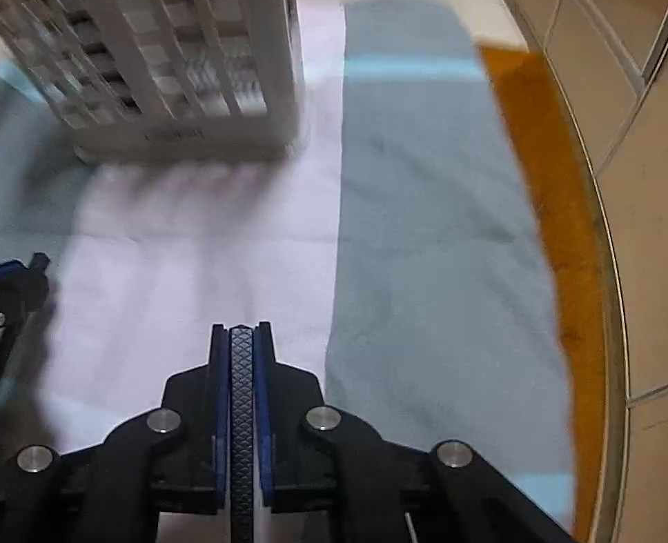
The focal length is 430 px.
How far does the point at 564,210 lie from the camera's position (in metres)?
0.19

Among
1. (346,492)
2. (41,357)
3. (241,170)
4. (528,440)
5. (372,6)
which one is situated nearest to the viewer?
(346,492)

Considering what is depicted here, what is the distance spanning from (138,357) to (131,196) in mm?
85

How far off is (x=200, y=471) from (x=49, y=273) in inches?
6.16

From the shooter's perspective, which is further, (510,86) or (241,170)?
(510,86)

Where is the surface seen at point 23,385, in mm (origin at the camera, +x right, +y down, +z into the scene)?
(-130, 54, 143)

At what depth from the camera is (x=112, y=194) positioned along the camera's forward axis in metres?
0.19

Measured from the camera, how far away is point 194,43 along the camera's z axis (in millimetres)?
145

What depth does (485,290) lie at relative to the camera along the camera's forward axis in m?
0.16

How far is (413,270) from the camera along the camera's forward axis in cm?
16.6

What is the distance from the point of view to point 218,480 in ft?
0.21

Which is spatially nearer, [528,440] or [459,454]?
[459,454]

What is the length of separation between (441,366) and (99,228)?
165mm

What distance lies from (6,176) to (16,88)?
85 millimetres

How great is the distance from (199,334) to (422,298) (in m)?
0.09

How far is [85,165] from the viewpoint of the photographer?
0.20 meters

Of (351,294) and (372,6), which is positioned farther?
(372,6)

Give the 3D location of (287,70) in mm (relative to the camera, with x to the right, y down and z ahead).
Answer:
(-17, -83, 161)

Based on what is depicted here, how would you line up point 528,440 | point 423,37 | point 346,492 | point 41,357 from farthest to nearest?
point 423,37, point 41,357, point 528,440, point 346,492

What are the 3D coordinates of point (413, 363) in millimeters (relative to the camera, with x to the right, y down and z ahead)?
(29, 33, 149)

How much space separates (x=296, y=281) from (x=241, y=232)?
0.03 meters

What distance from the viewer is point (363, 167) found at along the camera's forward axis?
19.1 cm

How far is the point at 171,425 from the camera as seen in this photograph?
0.07m
